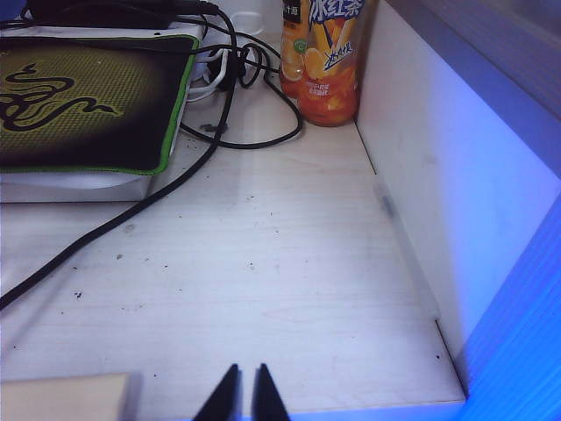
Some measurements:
Along the gripper's pointing direction, how far is the fingertip plane from the bottle at (328, 101)? (in millimetres) Digits only.
Answer:
360
In the left-right direction, how far is the bottle at (328, 101) from the fingers? (in millimetres) Digits only. Use signs: + is right.
Answer:
+47
